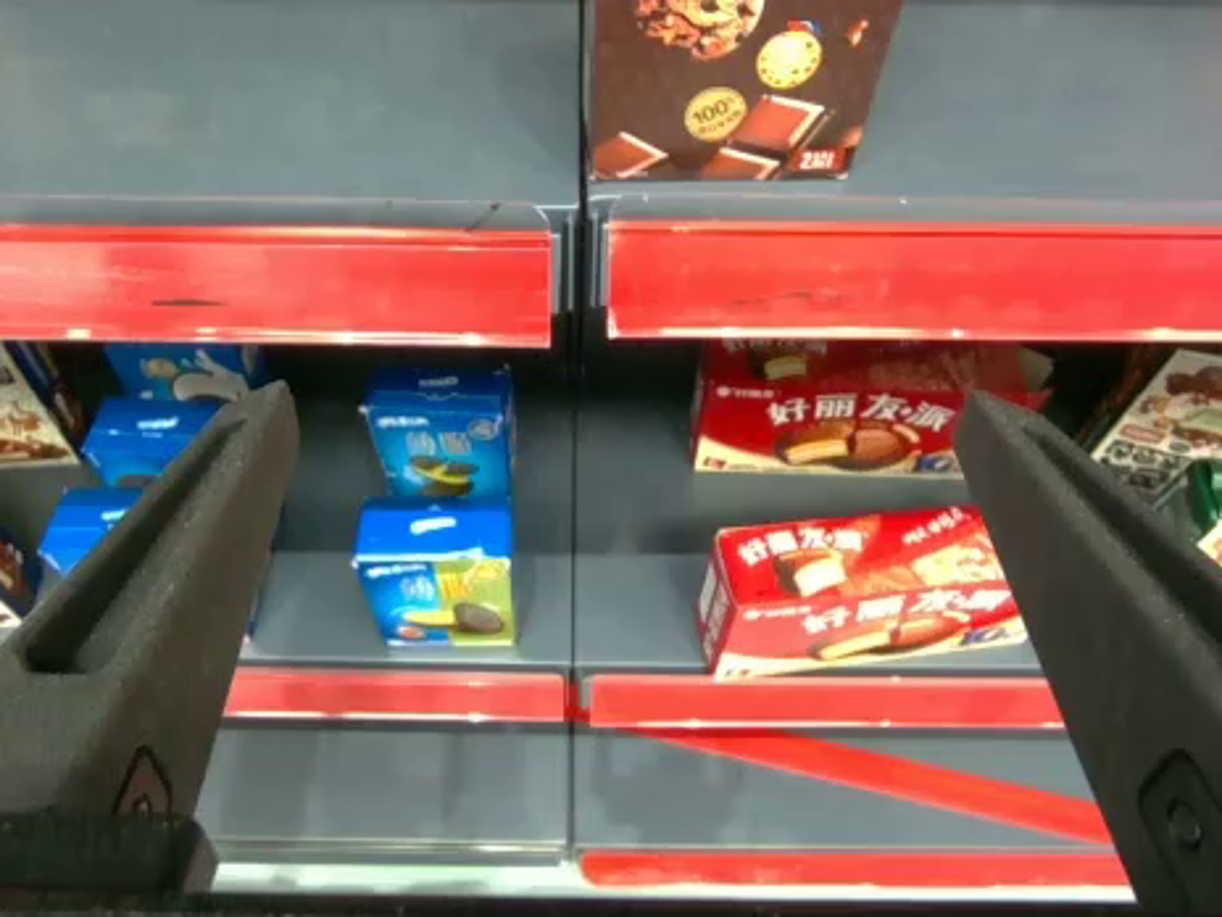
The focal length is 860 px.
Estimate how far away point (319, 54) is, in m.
0.359
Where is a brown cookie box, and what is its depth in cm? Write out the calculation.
Position in the image: (746, 67)
Endpoints: (588, 75), (878, 75)
Size in the image = 878 − 588 = 290 px
Actual size ≈ 9.1 cm
Depth = focal length × actual size / size in the image = 860 × 9.1 / 290 = 27.0 cm
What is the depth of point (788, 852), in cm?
81.0
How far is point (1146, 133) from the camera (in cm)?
31.1
